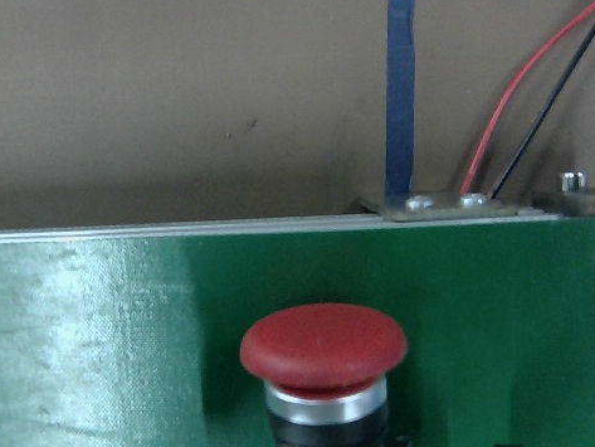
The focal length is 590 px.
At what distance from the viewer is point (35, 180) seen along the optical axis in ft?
0.747

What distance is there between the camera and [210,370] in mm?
164

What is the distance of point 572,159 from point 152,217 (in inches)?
6.35

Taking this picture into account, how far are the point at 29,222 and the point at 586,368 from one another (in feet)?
0.665

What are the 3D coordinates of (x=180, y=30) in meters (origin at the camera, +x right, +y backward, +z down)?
(-0.044, -0.221, -0.072)

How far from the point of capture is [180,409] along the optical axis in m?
0.166

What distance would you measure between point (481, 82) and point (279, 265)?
11.4 cm

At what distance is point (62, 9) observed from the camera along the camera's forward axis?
0.724 feet

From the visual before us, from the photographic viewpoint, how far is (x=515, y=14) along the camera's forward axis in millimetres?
218

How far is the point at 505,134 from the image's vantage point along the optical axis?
0.731ft

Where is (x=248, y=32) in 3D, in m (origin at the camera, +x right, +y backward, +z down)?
(-0.018, -0.220, -0.071)

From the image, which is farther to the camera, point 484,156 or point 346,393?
point 484,156

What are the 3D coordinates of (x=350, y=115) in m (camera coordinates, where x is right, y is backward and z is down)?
(0.020, -0.223, -0.041)

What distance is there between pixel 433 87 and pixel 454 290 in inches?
3.64

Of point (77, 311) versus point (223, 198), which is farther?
point (223, 198)

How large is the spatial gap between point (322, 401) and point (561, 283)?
7.4 centimetres

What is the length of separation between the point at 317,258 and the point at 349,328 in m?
0.022

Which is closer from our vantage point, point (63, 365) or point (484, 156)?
point (63, 365)

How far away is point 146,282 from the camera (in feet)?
0.528

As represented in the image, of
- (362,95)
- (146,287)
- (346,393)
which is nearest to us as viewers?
(346,393)

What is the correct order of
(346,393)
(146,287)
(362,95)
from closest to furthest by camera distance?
(346,393)
(146,287)
(362,95)

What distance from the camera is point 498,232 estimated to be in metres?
0.157

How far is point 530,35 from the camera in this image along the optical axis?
0.219 metres
